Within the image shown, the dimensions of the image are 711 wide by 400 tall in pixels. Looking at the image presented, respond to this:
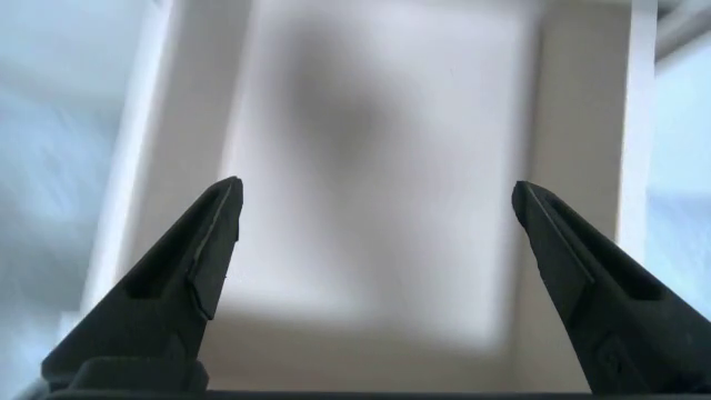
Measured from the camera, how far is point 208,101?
33.0 centimetres

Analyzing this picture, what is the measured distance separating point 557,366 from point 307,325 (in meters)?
0.231

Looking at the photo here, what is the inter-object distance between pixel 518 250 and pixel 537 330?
8.2 cm

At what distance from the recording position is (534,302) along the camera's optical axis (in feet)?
1.075

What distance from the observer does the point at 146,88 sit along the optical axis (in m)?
0.258

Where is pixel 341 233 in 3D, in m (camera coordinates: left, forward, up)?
(0.015, 0.393, -0.035)

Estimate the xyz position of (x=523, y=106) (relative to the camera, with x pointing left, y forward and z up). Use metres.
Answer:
(-0.166, 0.359, 0.094)

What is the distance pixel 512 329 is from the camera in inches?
14.13

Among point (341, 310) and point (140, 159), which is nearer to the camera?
point (140, 159)

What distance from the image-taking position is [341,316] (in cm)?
38.3

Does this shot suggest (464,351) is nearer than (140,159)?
No

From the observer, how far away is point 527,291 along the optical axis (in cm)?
34.6

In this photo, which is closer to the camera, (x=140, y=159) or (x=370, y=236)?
(x=140, y=159)

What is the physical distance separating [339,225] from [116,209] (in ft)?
0.679

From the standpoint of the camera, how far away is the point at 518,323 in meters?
0.354

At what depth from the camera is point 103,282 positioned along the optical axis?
24.3cm

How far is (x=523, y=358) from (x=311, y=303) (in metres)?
0.210

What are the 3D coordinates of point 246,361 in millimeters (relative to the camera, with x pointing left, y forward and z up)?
(116, 383, -170)

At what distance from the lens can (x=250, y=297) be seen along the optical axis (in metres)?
0.390

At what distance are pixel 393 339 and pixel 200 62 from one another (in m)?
0.317

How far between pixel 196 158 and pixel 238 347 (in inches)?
7.99
